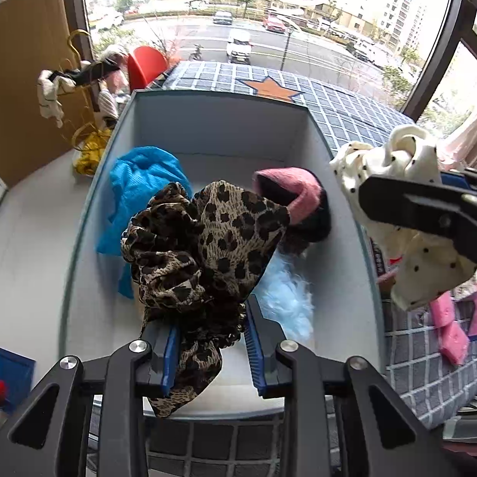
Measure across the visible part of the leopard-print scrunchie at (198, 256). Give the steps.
True size ≈ 5.5 cm
Edges: (131, 272), (242, 320)
Apparent size = √((242 − 131)² + (320 − 272)²) = 121 px
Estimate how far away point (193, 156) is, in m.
0.297
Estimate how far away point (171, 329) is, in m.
0.088
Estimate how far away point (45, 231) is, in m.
0.845
